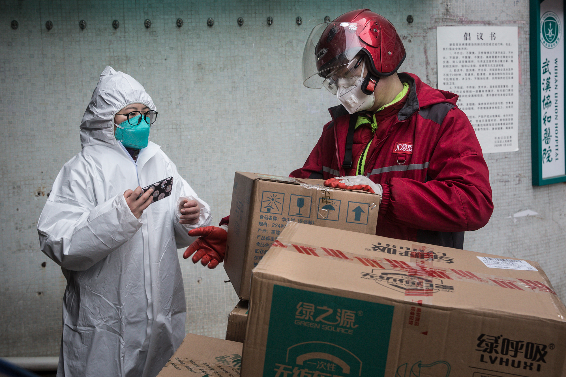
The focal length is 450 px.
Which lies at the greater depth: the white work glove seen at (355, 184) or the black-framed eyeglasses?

the black-framed eyeglasses

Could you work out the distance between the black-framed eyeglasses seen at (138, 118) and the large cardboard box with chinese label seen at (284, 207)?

about 0.82 m

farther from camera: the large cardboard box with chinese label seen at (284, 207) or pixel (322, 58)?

pixel (322, 58)

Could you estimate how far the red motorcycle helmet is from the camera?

about 1.39 m

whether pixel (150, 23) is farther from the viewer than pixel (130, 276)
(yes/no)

yes

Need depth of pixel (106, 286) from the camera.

about 1.56 m

